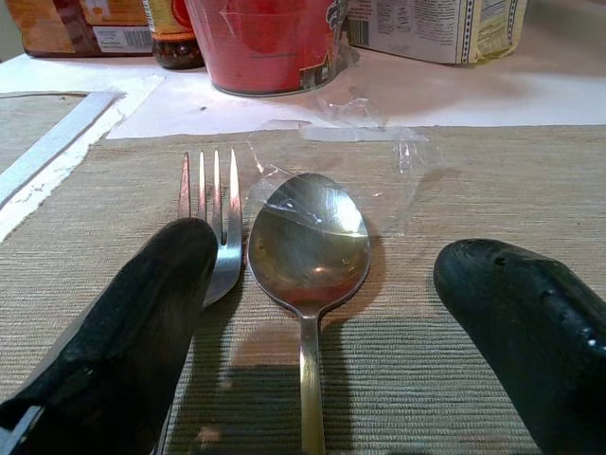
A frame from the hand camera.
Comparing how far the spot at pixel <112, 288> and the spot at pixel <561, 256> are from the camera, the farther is the spot at pixel <561, 256>.
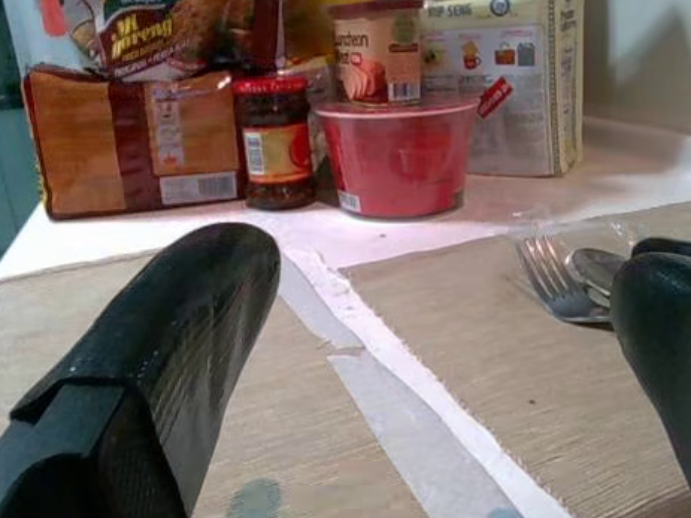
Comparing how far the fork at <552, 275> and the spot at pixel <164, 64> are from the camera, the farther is the spot at pixel <164, 64>.
